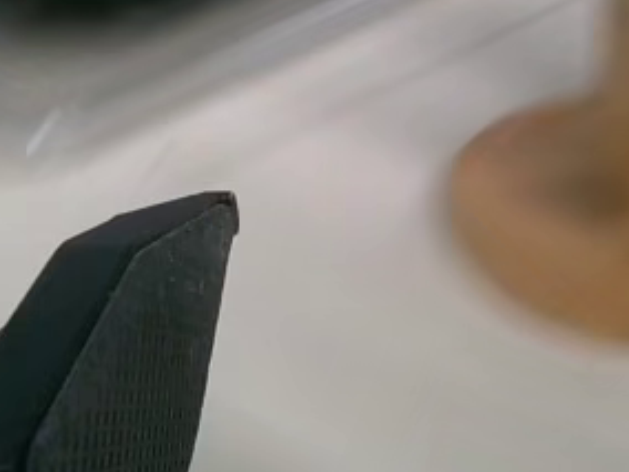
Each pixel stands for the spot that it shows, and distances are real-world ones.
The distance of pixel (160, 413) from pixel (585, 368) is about 178 millimeters.
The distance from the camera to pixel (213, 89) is 363 millimeters.
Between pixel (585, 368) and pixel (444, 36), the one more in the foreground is pixel (585, 368).
